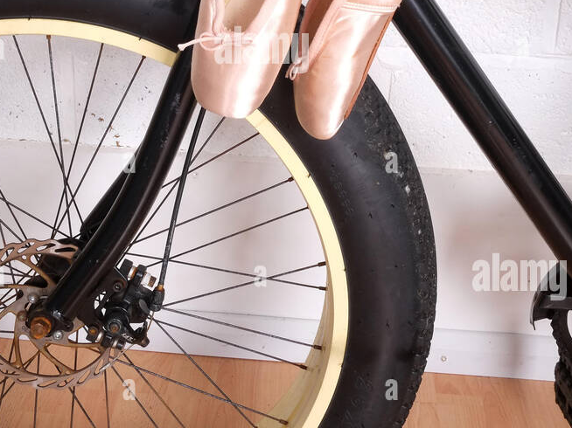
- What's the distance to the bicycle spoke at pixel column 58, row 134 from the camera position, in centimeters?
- 119.0cm
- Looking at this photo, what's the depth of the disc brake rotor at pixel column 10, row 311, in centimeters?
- 92.1cm
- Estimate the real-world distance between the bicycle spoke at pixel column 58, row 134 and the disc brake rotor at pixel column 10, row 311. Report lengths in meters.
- 0.309m
